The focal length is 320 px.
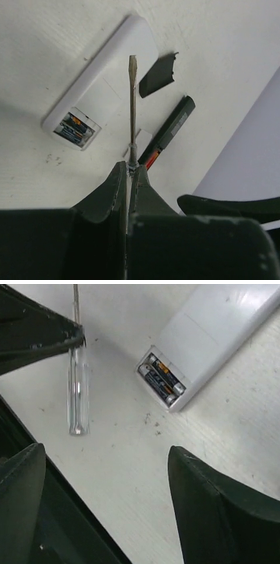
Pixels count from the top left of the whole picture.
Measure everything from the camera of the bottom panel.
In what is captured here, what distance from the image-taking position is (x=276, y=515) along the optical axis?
7.2cm

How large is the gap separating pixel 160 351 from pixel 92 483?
0.151m

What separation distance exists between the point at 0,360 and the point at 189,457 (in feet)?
0.408

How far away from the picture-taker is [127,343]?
292 mm

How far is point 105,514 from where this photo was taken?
0.314 meters

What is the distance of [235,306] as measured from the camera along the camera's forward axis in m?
0.223

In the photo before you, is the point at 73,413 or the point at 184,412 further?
the point at 184,412

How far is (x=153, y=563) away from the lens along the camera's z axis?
28.7 centimetres

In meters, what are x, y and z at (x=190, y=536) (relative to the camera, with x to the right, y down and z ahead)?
(0.017, 0.039, 0.112)

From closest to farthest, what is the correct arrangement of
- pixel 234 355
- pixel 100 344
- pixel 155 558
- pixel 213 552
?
pixel 213 552, pixel 234 355, pixel 155 558, pixel 100 344

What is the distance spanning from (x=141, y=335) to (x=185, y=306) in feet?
0.176

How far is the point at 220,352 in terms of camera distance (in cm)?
23.1

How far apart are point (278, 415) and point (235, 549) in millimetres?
175

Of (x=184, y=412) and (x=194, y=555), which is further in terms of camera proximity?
(x=184, y=412)

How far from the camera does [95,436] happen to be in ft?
1.042

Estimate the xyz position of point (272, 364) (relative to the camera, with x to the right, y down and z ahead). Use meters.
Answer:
(0.093, -0.042, 0.229)

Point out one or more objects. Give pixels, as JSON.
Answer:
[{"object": "clear handle", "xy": [79, 395]}]

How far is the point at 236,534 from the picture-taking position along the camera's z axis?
2.89 inches
